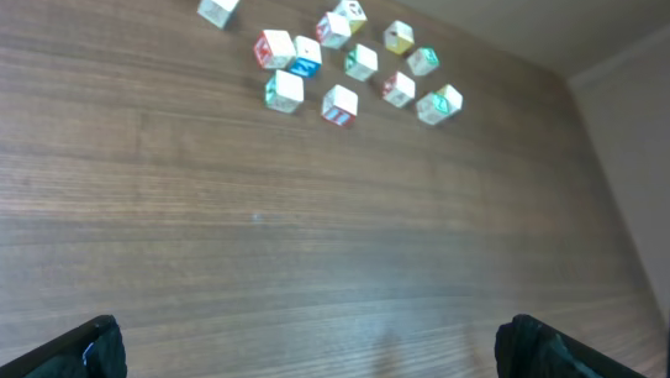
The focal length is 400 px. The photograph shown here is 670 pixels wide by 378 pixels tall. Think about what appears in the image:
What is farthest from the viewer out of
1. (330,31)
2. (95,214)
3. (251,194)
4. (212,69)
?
(330,31)

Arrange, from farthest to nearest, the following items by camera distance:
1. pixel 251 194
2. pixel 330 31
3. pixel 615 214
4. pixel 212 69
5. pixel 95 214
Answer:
pixel 615 214, pixel 330 31, pixel 212 69, pixel 251 194, pixel 95 214

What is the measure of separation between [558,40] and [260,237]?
0.792 m

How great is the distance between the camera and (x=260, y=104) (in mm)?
421

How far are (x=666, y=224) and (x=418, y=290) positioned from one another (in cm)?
68.7

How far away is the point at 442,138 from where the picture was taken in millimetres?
587

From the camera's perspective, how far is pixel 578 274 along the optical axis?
0.672 m

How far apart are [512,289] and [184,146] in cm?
46.2

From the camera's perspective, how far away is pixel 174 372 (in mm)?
286

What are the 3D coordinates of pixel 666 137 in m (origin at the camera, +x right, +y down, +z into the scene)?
(0.675, -0.104, 0.843)

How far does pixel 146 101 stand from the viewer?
349 millimetres

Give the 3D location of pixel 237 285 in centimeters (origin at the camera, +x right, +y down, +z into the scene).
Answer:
(-8.4, 8.3, 33.7)

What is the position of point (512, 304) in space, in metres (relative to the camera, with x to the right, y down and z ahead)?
(0.236, 0.154, 0.542)

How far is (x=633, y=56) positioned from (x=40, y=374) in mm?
1133

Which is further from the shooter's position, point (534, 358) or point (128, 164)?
point (128, 164)

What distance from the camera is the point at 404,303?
435 millimetres

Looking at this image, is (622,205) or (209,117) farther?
(622,205)

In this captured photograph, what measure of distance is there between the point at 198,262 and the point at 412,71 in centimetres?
43.5

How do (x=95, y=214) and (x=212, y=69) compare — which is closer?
(x=95, y=214)

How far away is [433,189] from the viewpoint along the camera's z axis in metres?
0.533

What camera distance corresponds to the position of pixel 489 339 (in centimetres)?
49.2

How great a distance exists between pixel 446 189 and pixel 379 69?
18.9 centimetres

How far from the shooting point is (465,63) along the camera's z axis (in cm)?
71.4
